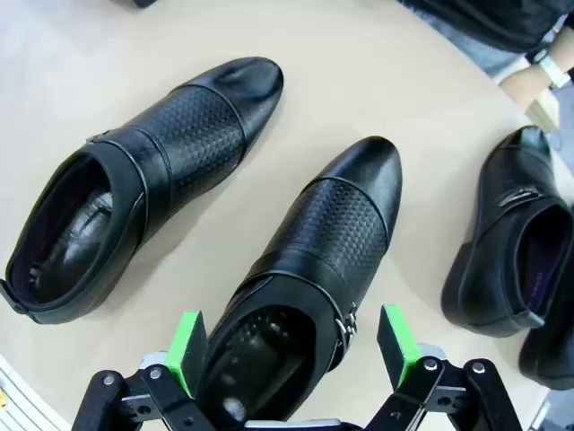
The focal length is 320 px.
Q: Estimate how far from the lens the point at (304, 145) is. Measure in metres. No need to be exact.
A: 0.28 m
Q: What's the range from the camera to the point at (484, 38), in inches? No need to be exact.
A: 14 in
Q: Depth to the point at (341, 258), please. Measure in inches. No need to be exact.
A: 8 in
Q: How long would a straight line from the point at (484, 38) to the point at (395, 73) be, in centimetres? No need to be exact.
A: 19 cm
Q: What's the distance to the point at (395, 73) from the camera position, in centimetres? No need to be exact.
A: 31 cm
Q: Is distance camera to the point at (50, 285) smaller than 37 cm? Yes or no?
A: yes
